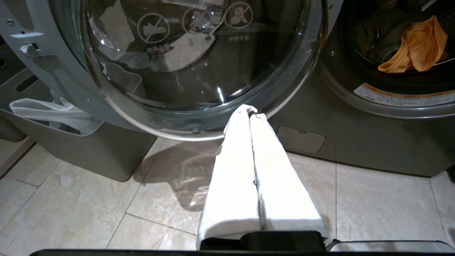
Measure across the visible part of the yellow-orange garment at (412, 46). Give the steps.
Real span ≈ 10.9 cm
Opposite edges: (401, 38), (434, 63)
Span in the image = √((434 - 401)² + (63 - 38)²) = 41 px
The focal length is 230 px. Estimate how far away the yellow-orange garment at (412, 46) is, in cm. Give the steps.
Depth = focal length × real span / span in the image = 230 × 10.9 / 41 = 61.1 cm
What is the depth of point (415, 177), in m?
0.859
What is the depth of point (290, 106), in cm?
73.3
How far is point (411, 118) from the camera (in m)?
0.645
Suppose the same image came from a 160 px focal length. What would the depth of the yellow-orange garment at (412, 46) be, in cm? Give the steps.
Depth = focal length × real span / span in the image = 160 × 10.9 / 41 = 42.5 cm
